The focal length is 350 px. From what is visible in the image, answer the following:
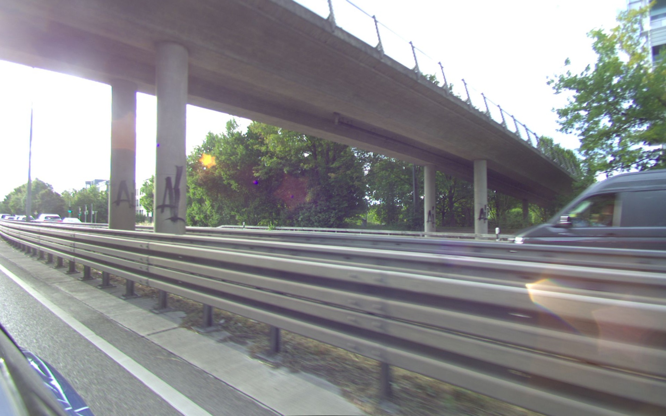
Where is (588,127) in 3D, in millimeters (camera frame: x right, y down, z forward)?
(14033, -4140, 18663)

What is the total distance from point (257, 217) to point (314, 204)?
7.95 meters

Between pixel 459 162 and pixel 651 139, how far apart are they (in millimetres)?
9705

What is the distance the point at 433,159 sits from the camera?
18955 millimetres

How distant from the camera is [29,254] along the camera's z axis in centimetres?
1308

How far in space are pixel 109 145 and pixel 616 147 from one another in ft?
74.4

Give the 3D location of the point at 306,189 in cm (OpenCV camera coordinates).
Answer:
(-160, -126, 2595)

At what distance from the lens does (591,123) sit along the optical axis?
2013 centimetres

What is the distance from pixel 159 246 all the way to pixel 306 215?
1957cm

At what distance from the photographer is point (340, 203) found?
2470cm

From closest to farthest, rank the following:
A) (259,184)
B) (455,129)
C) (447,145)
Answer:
1. (455,129)
2. (447,145)
3. (259,184)

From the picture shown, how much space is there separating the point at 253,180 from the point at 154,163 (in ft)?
75.5

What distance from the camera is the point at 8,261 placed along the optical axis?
11.0 metres

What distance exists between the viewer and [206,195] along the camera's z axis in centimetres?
3892

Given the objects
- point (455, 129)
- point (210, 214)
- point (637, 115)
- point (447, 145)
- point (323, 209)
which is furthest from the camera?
point (210, 214)

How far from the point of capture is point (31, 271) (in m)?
8.99

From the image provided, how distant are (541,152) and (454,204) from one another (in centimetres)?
1504

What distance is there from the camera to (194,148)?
36916mm

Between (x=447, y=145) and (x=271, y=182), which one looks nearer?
(x=447, y=145)

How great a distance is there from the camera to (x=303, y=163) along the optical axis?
27.5m

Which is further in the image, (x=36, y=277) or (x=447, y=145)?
(x=447, y=145)

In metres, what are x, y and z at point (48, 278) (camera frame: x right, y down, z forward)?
(-6.49, 1.62, 8.04)
